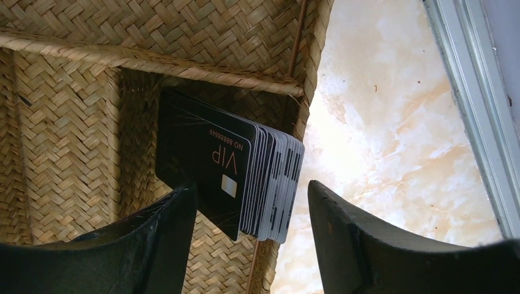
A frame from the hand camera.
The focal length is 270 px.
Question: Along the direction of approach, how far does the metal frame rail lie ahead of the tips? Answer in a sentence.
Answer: It's 2.8 in.

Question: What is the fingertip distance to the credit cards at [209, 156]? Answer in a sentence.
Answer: The fingertips are 1.3 in from the credit cards.

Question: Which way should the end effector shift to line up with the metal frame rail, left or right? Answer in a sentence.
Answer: That's right.

